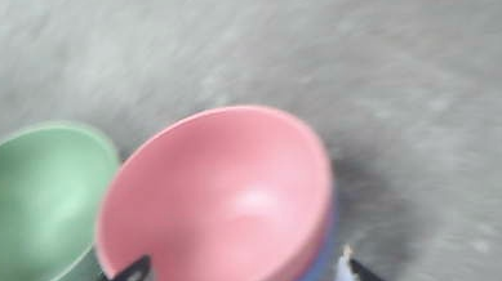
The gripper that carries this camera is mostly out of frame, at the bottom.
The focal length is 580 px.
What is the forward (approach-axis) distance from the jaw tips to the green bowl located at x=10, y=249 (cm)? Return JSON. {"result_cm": 30.0}
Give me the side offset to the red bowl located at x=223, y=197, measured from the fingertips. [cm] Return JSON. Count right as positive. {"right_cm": -1.6}
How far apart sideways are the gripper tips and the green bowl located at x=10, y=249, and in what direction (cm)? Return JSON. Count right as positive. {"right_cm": -19.0}
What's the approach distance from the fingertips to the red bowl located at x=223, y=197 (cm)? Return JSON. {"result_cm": 28.0}
